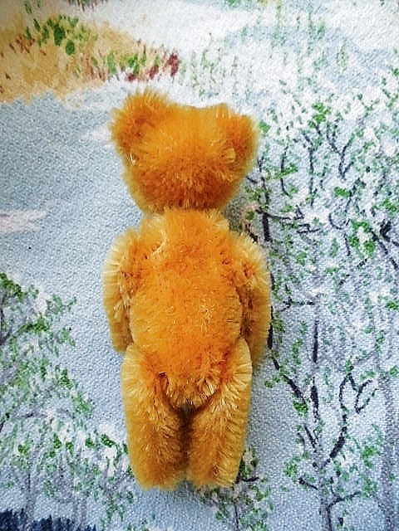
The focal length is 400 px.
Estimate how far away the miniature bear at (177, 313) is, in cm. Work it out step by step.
Opposite edges: (169, 99), (169, 487)
Actual span ≈ 9.5 cm
Span in pixels = 487 - 99 = 388 px
Depth = focal length × actual span / span in pixels = 400 × 9.5 / 388 = 9.8 cm
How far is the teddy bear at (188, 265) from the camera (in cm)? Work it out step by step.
Opposite edges: (168, 99), (168, 489)
Actual span ≈ 9.6 cm
Span in pixels = 489 - 99 = 390 px
Depth = focal length × actual span / span in pixels = 400 × 9.6 / 390 = 9.8 cm
